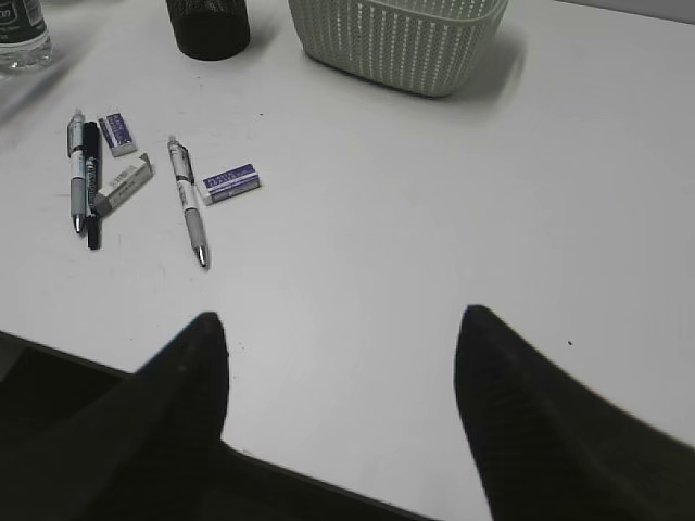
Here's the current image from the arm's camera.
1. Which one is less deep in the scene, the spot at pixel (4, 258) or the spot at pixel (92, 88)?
The spot at pixel (4, 258).
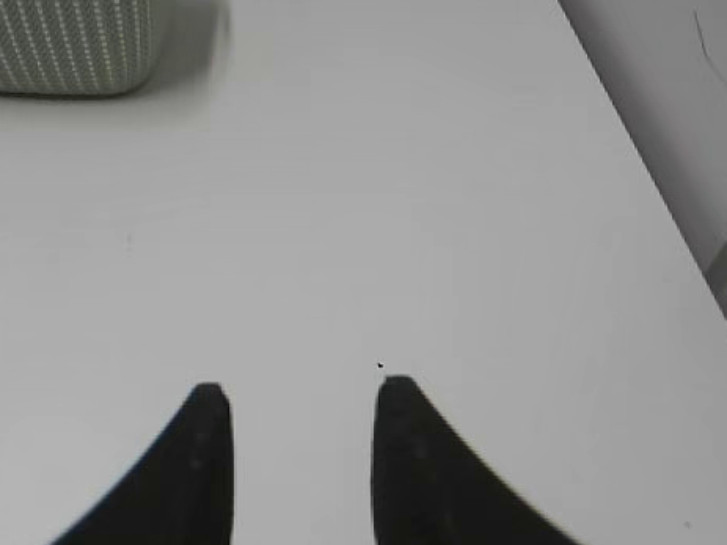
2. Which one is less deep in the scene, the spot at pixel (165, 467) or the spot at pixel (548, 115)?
The spot at pixel (165, 467).
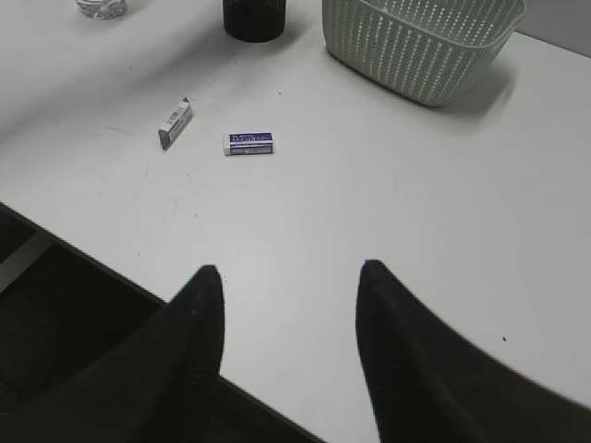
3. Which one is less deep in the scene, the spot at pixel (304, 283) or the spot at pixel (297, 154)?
The spot at pixel (304, 283).
